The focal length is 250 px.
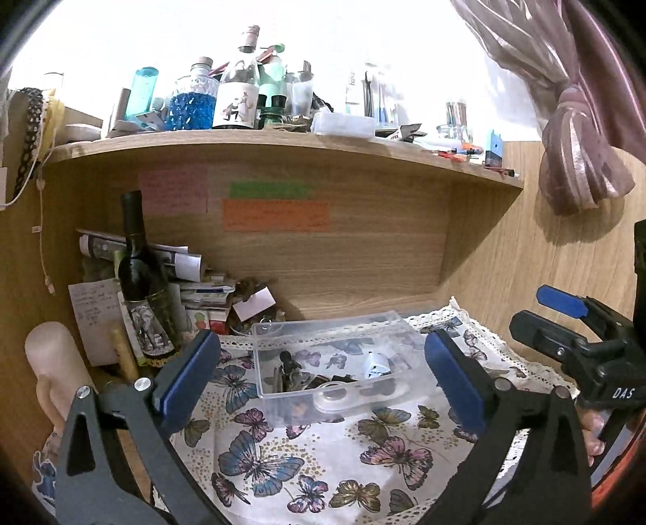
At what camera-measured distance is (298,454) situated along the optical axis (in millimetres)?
227

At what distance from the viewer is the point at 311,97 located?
32.7 centimetres

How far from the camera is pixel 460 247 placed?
0.533 m

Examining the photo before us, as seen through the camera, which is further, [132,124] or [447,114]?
[447,114]

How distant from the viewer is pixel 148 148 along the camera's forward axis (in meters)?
0.200

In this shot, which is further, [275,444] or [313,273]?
[313,273]

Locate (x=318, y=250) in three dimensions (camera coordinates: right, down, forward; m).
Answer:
(-0.008, -0.021, 0.506)

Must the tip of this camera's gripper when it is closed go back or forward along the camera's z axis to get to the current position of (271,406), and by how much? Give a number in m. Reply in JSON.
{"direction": "forward", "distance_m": 0.114}

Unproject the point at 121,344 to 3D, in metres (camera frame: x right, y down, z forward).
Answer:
(-0.309, 0.129, 0.271)

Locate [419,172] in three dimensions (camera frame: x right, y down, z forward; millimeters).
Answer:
(171, -157, 398)

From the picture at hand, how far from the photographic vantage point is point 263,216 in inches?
17.93

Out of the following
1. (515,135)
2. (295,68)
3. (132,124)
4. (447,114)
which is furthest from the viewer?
(447,114)

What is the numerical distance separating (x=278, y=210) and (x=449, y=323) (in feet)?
1.503

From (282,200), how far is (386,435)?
425 mm

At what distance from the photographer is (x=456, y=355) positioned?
0.082m

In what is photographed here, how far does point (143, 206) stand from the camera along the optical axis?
0.377 meters

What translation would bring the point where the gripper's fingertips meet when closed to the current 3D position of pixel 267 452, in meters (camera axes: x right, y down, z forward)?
(-0.065, 0.190, 0.092)

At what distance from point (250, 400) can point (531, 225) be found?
554 millimetres

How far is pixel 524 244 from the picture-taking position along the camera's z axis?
354 millimetres

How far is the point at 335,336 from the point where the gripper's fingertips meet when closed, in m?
0.364

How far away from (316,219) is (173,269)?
283mm

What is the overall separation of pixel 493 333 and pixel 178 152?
2.092 feet

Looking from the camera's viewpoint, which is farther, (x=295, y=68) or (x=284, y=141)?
(x=295, y=68)

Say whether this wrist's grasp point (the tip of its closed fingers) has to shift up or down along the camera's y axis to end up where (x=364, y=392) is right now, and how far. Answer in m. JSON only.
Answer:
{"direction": "down", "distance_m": 0.130}

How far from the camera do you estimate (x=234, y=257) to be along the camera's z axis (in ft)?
1.513

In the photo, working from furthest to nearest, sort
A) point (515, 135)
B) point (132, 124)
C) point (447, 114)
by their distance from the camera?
1. point (447, 114)
2. point (515, 135)
3. point (132, 124)

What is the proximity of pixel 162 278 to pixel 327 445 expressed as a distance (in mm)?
301
